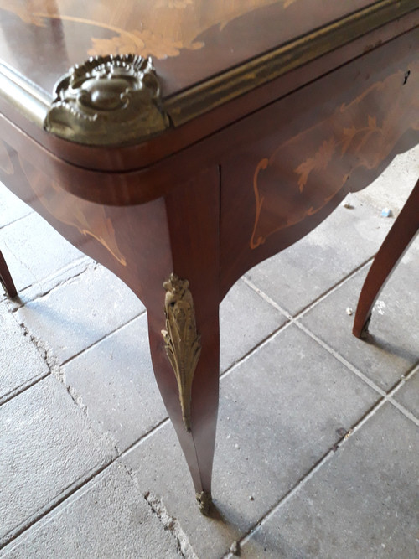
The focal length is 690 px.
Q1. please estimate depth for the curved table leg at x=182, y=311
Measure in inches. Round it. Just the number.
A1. 46

